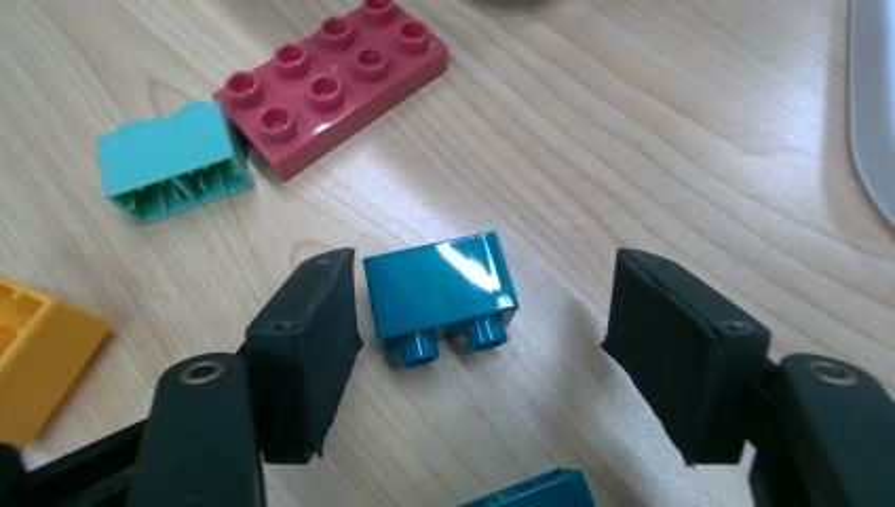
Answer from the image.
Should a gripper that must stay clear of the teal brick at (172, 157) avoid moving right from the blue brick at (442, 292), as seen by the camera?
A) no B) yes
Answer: A
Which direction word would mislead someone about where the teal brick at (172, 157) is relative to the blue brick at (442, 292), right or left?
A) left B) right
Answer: B
